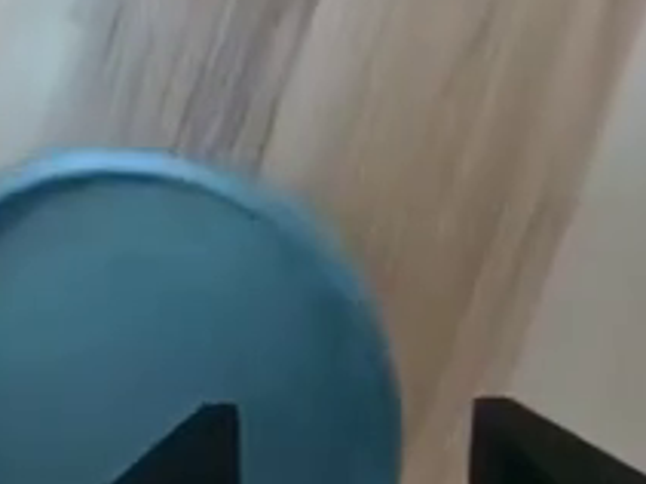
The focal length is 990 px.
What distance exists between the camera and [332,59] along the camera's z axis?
143 mm

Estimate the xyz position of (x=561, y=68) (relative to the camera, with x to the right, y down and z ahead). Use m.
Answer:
(0.033, -0.024, 0.143)

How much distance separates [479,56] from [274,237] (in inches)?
1.57

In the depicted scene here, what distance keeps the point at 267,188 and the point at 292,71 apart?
1.7cm

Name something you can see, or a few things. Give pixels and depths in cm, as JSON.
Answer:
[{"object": "blue-topped can", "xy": [68, 353], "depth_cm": 13.2}]

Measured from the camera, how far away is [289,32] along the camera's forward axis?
14.2 cm

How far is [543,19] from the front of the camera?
0.469 feet

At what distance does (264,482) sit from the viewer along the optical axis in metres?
0.132

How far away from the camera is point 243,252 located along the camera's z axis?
132 mm

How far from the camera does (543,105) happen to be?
0.472 ft

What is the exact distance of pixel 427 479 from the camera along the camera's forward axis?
14.8 cm

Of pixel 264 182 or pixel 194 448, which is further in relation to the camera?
pixel 264 182

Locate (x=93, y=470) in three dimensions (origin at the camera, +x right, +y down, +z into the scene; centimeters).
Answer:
(-3.1, 3.1, 13.3)

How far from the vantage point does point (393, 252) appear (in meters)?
0.145

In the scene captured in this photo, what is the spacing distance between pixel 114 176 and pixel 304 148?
29 millimetres

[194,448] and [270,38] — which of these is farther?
[270,38]

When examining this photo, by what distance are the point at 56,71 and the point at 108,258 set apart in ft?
0.101
